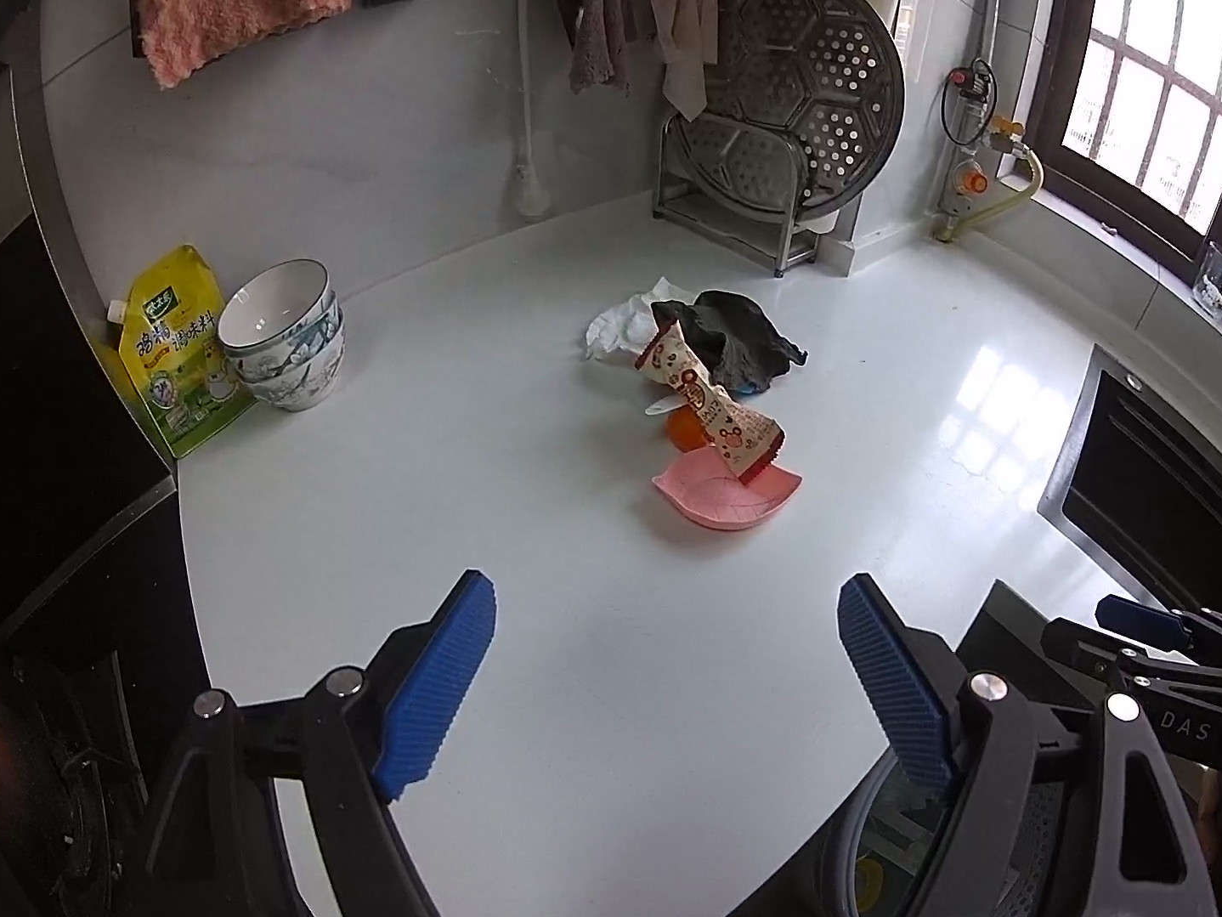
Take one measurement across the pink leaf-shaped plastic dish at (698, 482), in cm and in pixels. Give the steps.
Physical size: about 8.4 cm
Opposite edges: (663, 473), (780, 507)
Apparent size = sqrt((780 - 663)^2 + (507 - 473)^2) = 122 px
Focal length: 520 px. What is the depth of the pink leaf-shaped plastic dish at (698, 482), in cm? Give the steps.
Distance = focal length * physical size / apparent size = 520 * 8.4 / 122 = 35.8 cm
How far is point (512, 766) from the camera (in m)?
0.23
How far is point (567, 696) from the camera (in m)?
0.26
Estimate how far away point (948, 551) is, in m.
0.34
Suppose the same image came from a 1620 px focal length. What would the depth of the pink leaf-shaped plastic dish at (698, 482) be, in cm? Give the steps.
Distance = focal length * physical size / apparent size = 1620 * 8.4 / 122 = 111.5 cm
